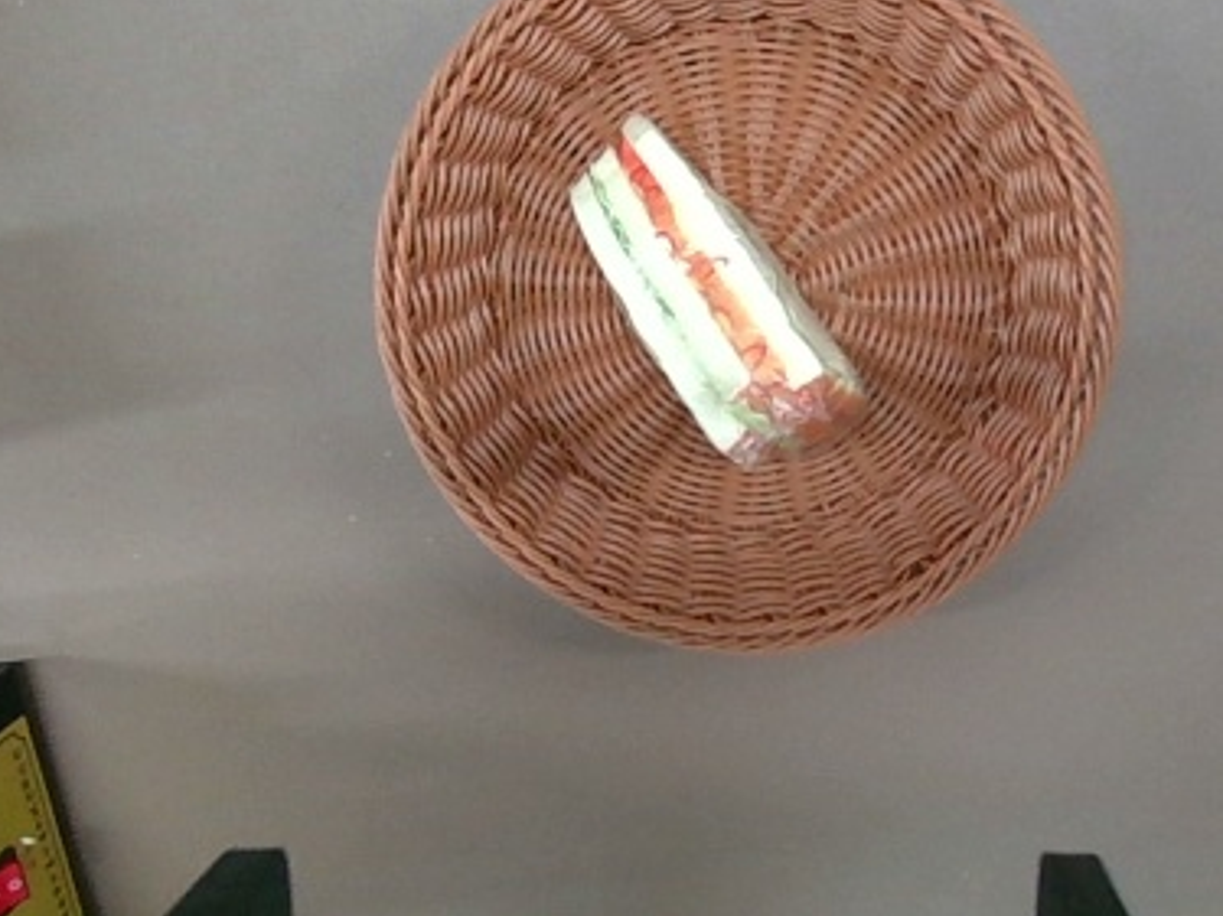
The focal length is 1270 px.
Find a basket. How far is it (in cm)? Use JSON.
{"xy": [836, 76], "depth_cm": 51.3}
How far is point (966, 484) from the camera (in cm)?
53.5
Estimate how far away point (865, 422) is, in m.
0.56
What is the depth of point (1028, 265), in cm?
52.3
